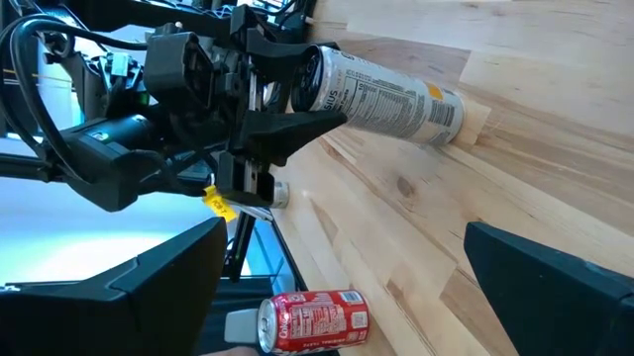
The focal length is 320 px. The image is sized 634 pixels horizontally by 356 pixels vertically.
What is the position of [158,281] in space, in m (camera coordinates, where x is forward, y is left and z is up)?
(0.067, 0.034, -0.022)

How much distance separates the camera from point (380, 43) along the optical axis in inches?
17.37

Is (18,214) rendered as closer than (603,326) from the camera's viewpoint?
No

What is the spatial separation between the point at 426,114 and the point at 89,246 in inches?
136.19

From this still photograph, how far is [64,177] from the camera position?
0.867 ft

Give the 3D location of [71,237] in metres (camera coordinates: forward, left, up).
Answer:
(2.828, 2.231, -0.528)

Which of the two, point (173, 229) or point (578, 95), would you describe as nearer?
point (578, 95)

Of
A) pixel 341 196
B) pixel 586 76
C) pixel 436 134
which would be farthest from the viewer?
pixel 341 196

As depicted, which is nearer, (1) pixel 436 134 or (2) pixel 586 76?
(2) pixel 586 76

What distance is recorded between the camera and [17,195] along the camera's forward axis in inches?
106.76

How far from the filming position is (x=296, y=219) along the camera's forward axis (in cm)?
61.5

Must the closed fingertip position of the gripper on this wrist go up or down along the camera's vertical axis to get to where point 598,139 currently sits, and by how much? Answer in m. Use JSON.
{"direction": "up", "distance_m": 0.044}

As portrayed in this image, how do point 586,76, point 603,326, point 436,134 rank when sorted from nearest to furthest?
point 603,326
point 586,76
point 436,134

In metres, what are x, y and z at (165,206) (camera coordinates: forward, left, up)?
(3.194, 1.560, -0.275)

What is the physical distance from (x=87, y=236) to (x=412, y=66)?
11.228 ft

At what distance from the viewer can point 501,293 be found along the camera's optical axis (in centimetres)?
8.9

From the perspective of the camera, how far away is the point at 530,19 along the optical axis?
10.20 inches

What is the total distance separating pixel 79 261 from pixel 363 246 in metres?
3.291

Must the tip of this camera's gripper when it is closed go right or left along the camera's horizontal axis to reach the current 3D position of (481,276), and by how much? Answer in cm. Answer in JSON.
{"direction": "right", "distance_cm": 3.9}

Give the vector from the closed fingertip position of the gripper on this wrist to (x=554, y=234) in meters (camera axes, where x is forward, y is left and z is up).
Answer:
(0.116, -0.155, -0.021)

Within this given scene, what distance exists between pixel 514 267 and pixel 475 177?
222 mm

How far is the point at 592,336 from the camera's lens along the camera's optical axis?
0.064m

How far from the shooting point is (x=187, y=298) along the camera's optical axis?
0.261ft

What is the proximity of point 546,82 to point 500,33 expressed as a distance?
69mm

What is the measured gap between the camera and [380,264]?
0.386 m

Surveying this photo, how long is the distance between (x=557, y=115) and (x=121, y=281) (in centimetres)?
28.0

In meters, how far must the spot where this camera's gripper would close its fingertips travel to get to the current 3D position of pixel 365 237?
0.320
